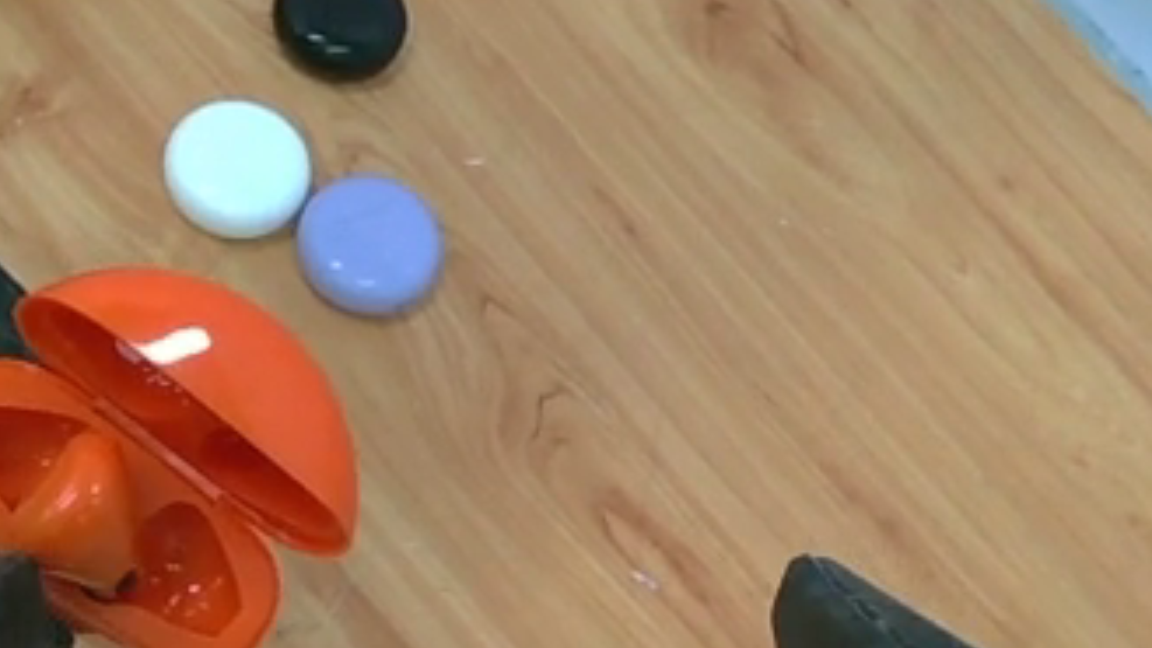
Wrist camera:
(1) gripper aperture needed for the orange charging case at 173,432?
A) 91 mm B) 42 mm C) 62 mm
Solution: B
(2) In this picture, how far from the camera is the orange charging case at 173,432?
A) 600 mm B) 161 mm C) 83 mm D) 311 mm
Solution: B
